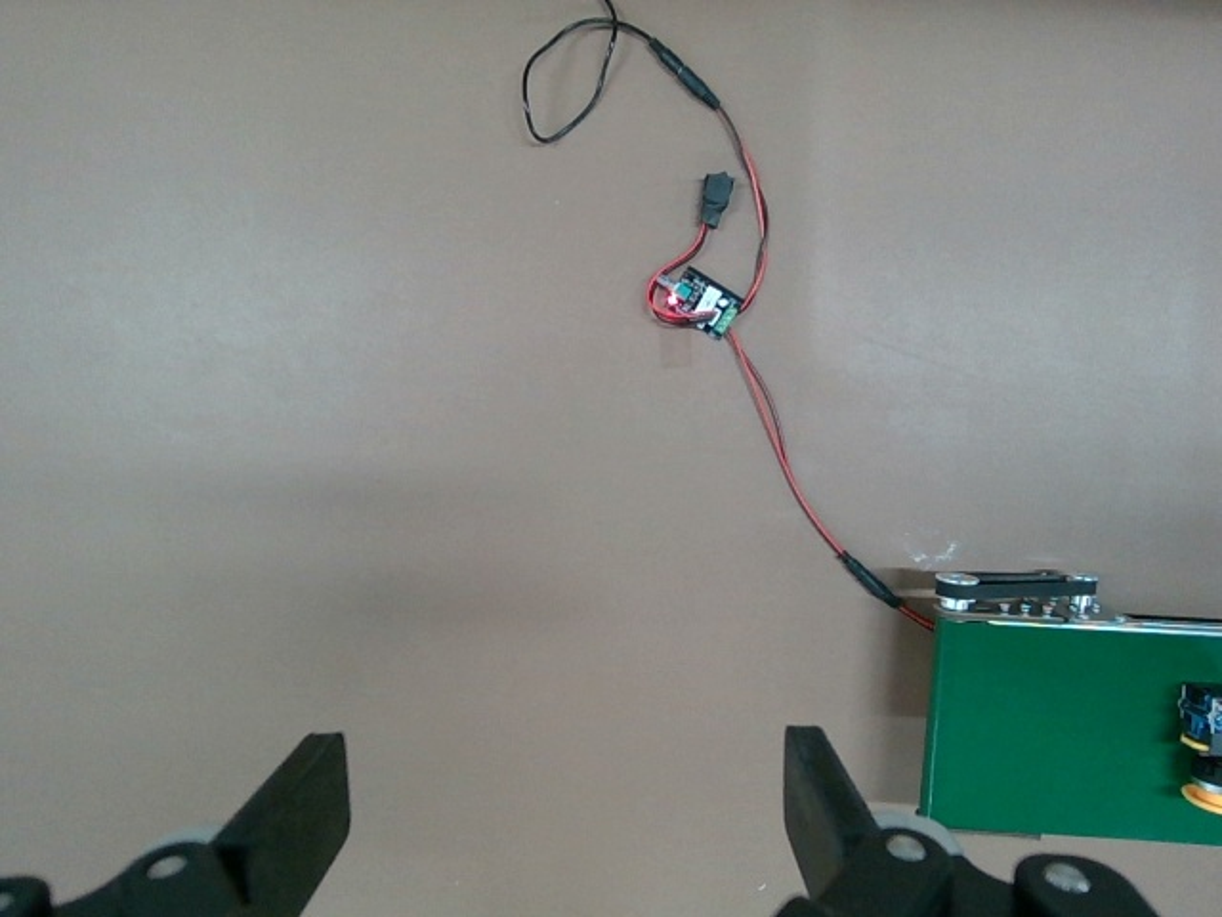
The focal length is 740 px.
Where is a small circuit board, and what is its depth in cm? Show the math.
Pixel: (697, 295)
Opposite edges: (675, 283), (733, 321)
Size in the image = √((733 - 675)² + (321 - 283)²) = 69 px
Real size ≈ 5.1 cm
Depth = focal length × real size / size in the image = 740 × 5.1 / 69 = 54.7 cm
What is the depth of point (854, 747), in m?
0.58
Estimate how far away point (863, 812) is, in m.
0.12
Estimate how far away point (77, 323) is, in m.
0.58
